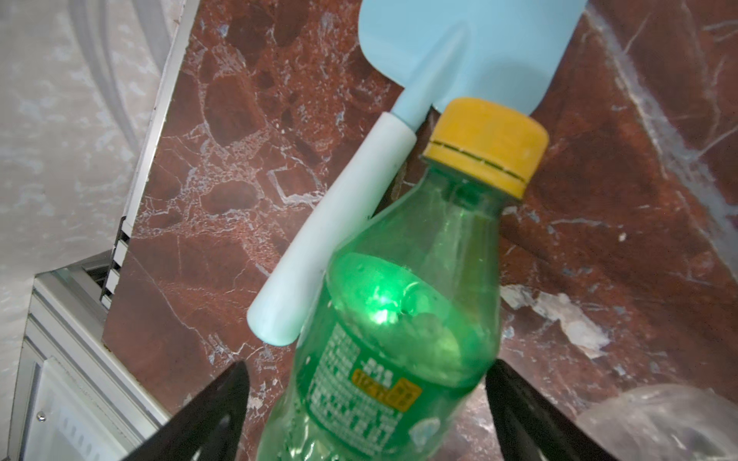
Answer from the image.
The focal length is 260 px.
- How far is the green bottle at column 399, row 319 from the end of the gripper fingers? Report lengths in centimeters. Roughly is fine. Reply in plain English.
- Right now, the green bottle at column 399, row 319 is 4 centimeters from the gripper tips.
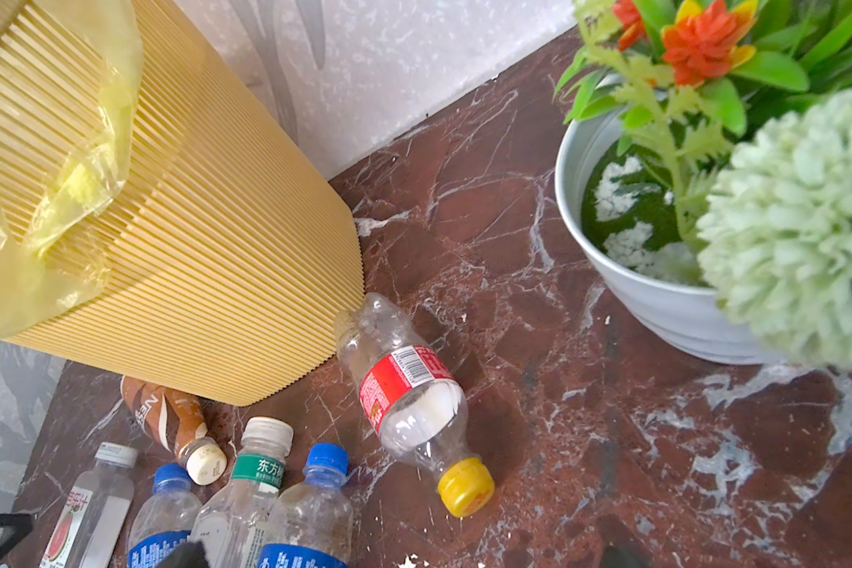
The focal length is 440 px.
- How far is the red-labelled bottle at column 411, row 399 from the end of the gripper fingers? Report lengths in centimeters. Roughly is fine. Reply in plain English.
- Right now, the red-labelled bottle at column 411, row 399 is 17 centimeters from the gripper tips.
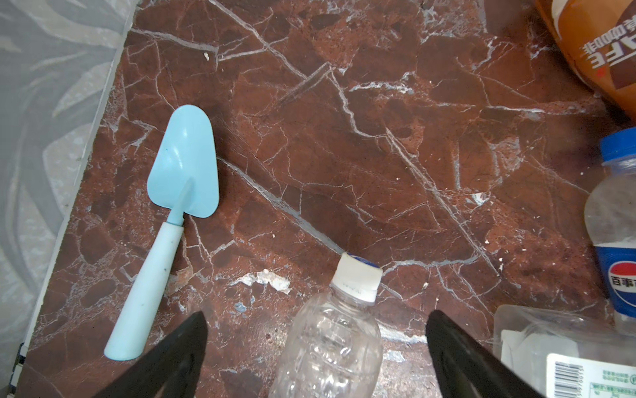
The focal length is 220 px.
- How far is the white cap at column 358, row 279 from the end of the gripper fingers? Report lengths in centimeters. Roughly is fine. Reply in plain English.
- Right now, the white cap at column 358, row 279 is 6 centimeters from the gripper tips.
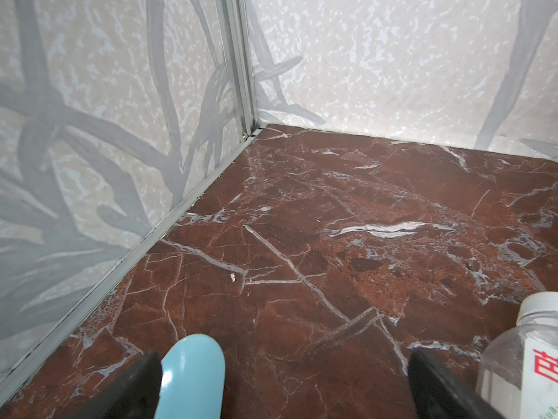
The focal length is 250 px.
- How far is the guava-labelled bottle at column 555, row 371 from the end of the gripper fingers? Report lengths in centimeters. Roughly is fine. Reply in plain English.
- Right now, the guava-labelled bottle at column 555, row 371 is 14 centimeters from the gripper tips.
